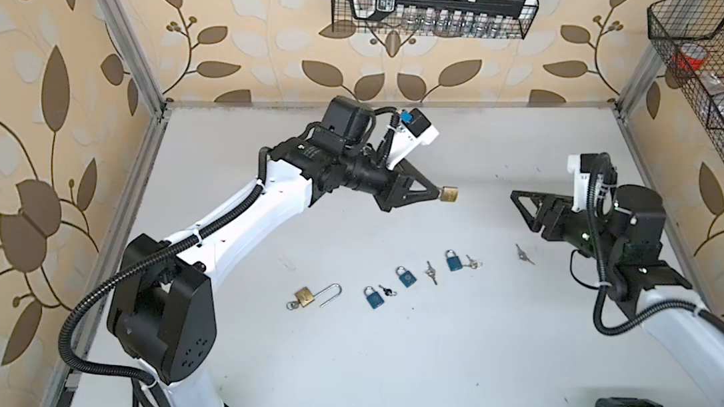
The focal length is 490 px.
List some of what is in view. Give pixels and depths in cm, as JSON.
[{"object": "blue padlock", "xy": [406, 277], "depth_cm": 93.1}, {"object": "blue padlock beside brass", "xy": [375, 300], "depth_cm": 90.4}, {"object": "long-shackle brass padlock", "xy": [304, 297], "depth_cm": 90.6}, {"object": "blue padlock", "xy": [453, 263], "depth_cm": 95.1}, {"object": "red capped clear bottle", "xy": [689, 56], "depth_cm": 89.3}]
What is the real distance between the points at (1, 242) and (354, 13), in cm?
68.6
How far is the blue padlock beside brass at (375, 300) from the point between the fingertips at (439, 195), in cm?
26.6
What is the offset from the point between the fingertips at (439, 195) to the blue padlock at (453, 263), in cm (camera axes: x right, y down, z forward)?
5.7, 14.7, 18.6
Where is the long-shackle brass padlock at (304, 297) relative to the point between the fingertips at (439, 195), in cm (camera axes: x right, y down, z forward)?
-22.6, 20.0, 14.0
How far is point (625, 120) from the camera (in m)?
1.269
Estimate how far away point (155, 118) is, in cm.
127.0
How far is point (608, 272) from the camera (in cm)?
64.2
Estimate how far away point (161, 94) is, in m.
1.251
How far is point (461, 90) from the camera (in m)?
1.227
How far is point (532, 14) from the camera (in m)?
0.861
